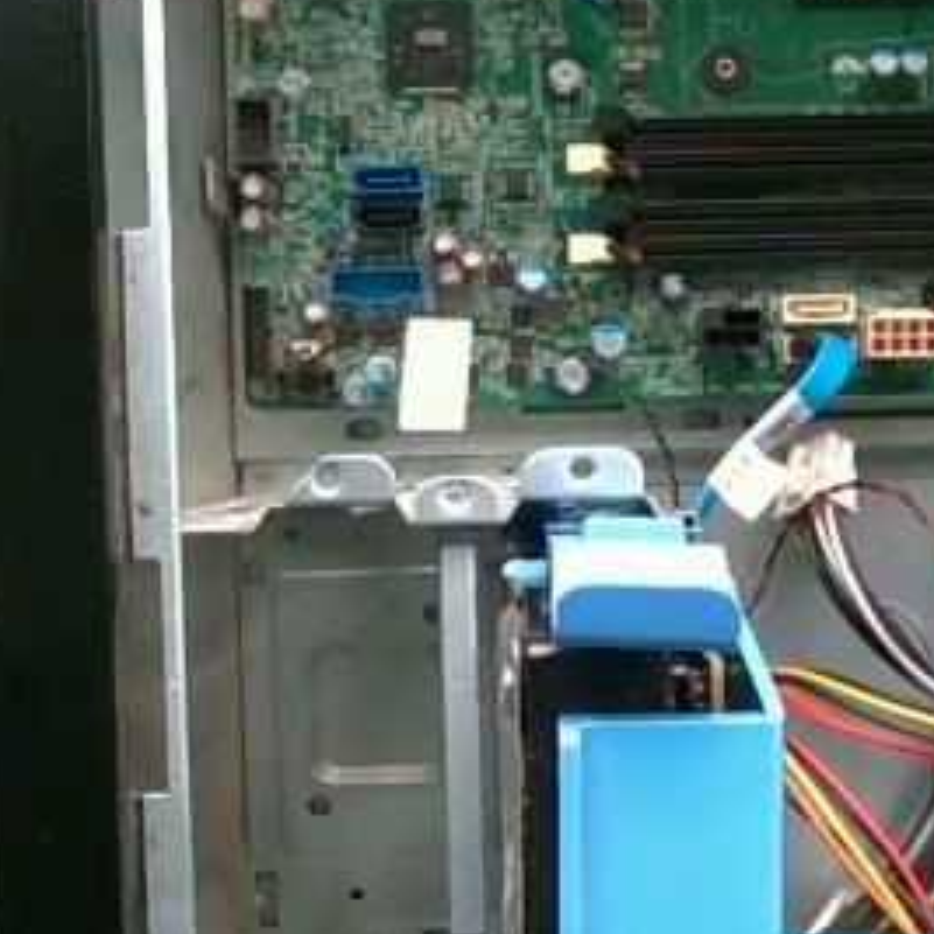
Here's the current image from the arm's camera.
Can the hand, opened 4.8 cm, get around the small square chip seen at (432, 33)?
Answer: Yes
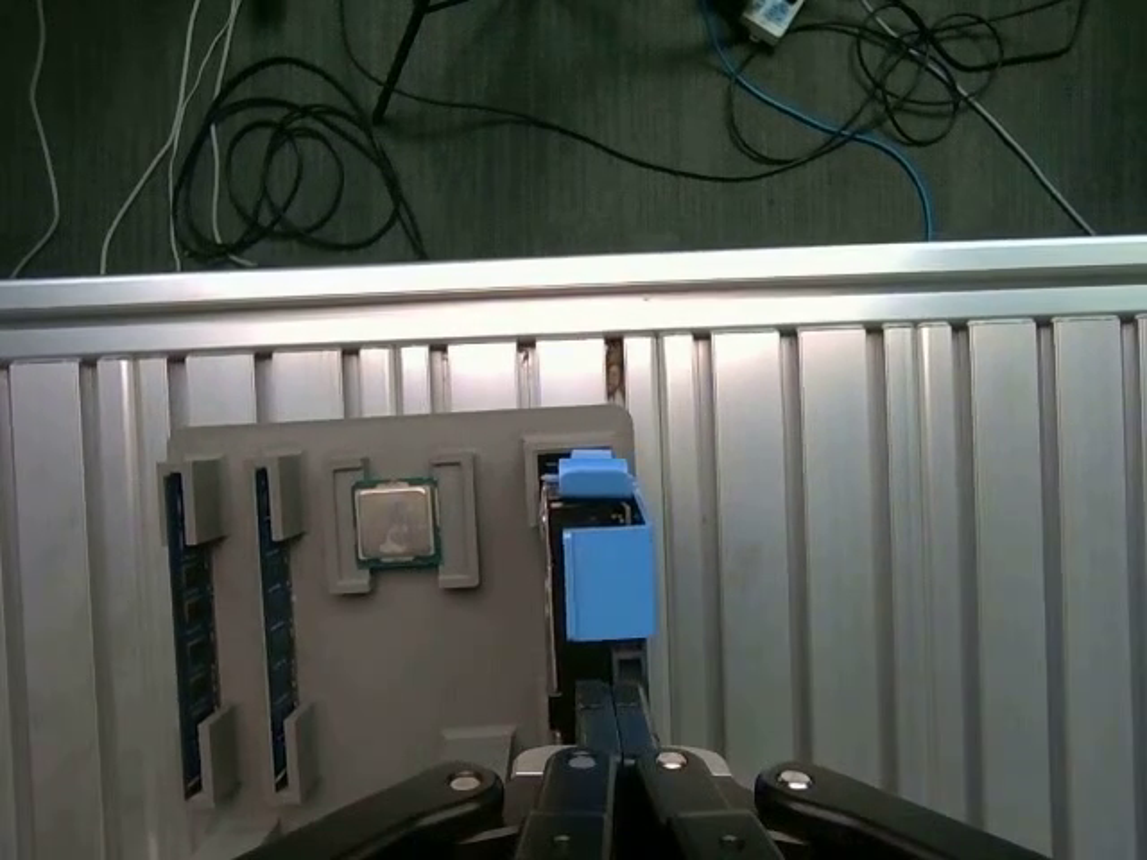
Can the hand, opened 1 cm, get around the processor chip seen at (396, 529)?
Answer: No
